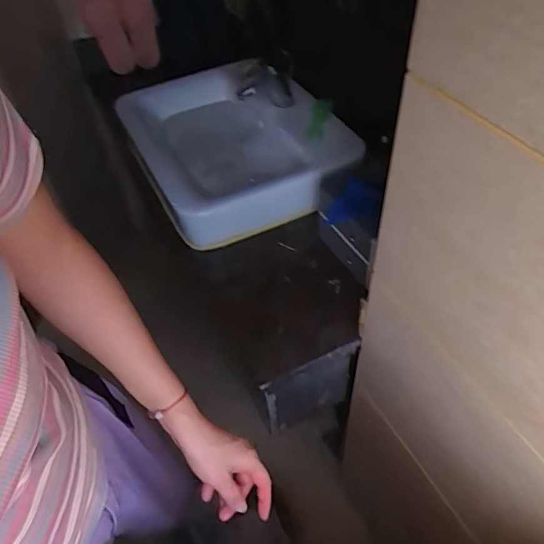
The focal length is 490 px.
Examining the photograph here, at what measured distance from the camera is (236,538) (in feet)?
3.814

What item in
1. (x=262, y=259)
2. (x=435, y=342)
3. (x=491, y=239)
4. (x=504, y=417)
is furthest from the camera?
(x=262, y=259)

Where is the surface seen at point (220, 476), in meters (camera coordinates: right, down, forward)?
(-0.055, 0.217, 0.522)

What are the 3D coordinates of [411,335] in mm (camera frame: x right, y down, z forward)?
(195, 89, 688)

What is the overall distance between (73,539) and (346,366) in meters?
0.583

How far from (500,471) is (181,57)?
1.426m

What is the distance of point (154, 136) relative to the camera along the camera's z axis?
1.159m

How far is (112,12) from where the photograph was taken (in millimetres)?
1489

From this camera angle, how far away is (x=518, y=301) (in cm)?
46.8

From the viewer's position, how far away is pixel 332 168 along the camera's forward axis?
1009 mm

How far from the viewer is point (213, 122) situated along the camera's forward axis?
1260 mm

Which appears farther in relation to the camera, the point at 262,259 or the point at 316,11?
the point at 316,11

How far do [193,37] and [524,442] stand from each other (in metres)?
1.443

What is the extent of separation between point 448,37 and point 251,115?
81.2cm

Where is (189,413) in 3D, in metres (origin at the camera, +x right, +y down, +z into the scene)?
(-0.086, 0.147, 0.511)

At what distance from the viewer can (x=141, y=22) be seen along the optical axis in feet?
4.943

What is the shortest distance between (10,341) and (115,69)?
4.937ft

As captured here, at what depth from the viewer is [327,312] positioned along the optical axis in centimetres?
89.0

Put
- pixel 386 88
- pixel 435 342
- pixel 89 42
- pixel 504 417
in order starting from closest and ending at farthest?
pixel 504 417, pixel 435 342, pixel 386 88, pixel 89 42

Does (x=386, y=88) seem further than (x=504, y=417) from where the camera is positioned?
Yes

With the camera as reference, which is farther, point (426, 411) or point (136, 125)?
point (136, 125)

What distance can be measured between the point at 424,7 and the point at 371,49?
0.862 metres

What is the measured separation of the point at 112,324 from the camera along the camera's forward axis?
47.3cm
